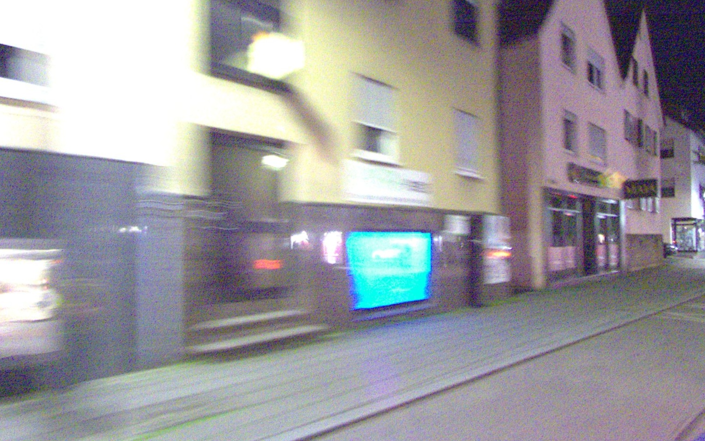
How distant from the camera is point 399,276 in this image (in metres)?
9.08

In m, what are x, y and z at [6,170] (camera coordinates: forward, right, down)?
(4.04, -3.21, -0.45)

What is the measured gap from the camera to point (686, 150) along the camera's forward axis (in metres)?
35.2

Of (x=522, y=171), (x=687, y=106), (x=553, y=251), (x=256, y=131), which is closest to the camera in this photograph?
(x=256, y=131)

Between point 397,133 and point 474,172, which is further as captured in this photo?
point 474,172

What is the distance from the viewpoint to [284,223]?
6877 mm

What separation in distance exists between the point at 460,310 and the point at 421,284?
0.91 m

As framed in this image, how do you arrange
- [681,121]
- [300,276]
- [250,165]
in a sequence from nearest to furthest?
1. [300,276]
2. [250,165]
3. [681,121]

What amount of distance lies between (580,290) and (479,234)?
4380 mm

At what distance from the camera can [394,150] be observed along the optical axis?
8789 mm

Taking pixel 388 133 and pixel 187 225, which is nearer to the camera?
pixel 187 225

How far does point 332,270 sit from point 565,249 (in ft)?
35.6

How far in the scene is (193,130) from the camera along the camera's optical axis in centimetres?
583

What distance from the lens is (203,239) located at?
5.86 metres

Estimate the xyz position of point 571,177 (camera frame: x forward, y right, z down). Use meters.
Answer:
(15.66, 7.00, -1.30)

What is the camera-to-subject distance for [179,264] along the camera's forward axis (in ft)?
17.4

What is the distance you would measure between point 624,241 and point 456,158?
44.4 feet

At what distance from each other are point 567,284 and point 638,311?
541 centimetres

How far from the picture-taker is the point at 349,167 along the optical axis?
7776mm

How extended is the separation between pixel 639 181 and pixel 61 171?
21.2m

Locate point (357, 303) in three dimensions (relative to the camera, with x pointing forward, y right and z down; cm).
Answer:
(758, 7, 130)

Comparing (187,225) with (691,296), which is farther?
(691,296)

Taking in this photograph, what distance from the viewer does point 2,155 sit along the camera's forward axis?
4030 millimetres
